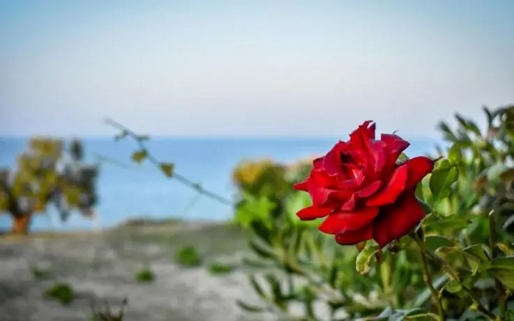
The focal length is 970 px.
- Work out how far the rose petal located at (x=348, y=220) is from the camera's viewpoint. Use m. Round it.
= 0.66
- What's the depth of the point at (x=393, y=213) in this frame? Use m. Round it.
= 0.67
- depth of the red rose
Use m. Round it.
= 0.67
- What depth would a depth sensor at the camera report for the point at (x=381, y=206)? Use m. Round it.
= 0.67
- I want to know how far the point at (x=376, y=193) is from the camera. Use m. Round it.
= 0.67
